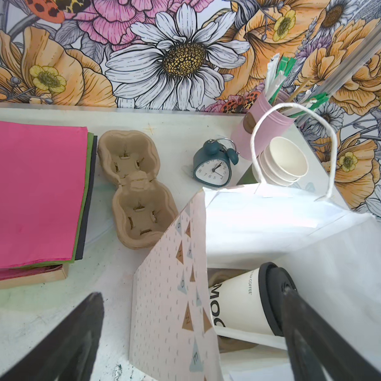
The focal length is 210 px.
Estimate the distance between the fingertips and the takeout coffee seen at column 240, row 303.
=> 219 millimeters
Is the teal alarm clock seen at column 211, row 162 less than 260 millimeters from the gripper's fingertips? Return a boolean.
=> false
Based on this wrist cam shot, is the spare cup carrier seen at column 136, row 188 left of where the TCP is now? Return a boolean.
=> true
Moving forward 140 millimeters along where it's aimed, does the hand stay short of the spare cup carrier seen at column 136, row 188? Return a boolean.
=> true
